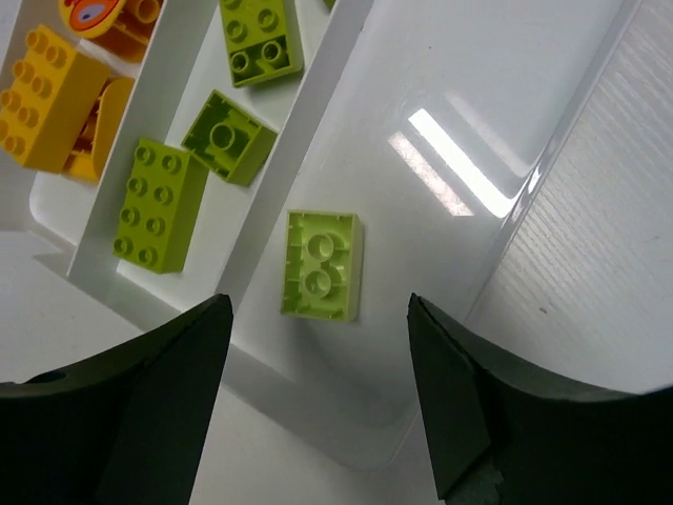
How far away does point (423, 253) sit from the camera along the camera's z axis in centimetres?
19.1

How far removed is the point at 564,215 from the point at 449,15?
4.02 inches

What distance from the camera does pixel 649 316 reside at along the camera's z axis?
16.8 cm

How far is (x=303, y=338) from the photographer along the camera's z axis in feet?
0.686

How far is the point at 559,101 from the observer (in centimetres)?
17.2

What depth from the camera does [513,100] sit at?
17.7 cm

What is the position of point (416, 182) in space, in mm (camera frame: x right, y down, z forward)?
(37, -35, 190)

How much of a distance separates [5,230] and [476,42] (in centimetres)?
27.3

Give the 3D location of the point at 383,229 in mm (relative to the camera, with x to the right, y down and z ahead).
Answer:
(22, -14, 195)

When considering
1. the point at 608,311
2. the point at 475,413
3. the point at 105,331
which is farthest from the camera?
the point at 105,331

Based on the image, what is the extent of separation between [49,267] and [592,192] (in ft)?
0.891

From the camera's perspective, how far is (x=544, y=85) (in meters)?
0.173

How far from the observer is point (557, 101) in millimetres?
172

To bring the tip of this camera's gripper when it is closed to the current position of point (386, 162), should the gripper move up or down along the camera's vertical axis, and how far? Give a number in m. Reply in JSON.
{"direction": "up", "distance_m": 0.062}

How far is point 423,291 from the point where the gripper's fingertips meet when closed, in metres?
0.063

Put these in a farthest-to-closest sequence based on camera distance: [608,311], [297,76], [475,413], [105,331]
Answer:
[105,331] → [297,76] → [608,311] → [475,413]

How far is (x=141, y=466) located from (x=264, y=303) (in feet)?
0.442

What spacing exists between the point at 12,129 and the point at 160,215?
0.084m

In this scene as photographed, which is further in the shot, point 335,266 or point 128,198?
point 128,198

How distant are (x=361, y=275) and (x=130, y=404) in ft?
0.431

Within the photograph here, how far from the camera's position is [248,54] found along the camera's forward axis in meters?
0.192

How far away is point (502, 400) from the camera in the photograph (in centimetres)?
6.6

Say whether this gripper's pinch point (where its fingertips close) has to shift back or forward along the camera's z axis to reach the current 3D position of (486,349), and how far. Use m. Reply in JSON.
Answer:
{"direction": "back", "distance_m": 0.055}

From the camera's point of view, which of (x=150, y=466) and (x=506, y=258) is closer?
(x=150, y=466)

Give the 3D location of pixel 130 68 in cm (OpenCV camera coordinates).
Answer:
(-11.5, -10.6, 22.8)

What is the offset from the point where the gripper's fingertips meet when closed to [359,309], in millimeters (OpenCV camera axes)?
(17, 8, 50)

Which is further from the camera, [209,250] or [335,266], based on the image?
[209,250]
